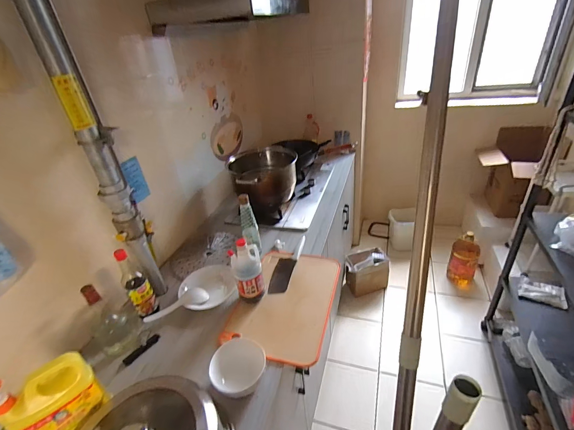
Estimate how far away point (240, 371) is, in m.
0.704
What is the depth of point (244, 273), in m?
0.876
